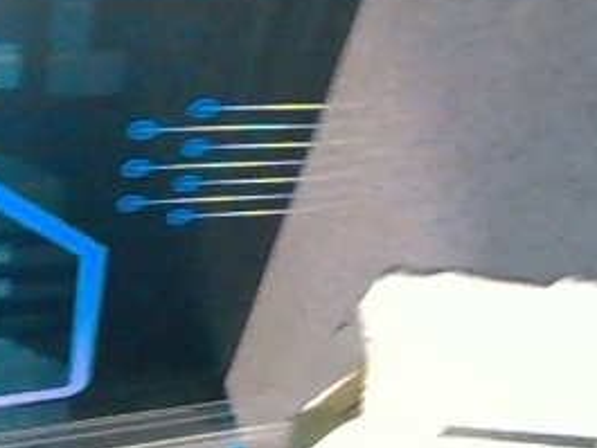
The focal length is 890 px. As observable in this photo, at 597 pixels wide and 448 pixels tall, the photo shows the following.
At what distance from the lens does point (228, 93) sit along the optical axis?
1.869 ft

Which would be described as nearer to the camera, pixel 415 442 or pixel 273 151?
pixel 415 442

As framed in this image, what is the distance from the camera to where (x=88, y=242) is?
647mm

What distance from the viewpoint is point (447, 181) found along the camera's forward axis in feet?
1.54

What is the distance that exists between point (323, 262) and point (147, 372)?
0.886 feet

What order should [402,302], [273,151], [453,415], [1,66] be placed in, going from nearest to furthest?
[402,302] → [453,415] → [1,66] → [273,151]

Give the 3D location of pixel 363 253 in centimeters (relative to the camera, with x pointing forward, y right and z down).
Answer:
(56.8, 4.0, 1.8)

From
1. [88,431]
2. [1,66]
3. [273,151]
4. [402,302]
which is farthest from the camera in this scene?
[88,431]

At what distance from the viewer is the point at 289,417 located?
0.72 metres

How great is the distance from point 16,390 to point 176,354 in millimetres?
147

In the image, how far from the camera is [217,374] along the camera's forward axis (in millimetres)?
860

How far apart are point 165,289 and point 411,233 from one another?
27.8cm

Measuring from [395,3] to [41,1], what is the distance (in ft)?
0.65

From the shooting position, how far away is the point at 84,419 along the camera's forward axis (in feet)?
2.80

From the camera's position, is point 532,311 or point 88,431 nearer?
point 532,311

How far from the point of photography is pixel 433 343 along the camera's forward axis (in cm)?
22.0

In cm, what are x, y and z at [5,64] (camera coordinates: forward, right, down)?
(49.9, -17.1, -9.3)

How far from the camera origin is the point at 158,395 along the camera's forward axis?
856 mm

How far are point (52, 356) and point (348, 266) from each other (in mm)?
306

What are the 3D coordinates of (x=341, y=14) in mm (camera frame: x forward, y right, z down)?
(545, 26, -129)

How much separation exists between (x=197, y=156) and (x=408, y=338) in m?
0.41

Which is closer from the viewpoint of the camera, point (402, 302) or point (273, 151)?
point (402, 302)

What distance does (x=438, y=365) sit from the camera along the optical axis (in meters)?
0.23
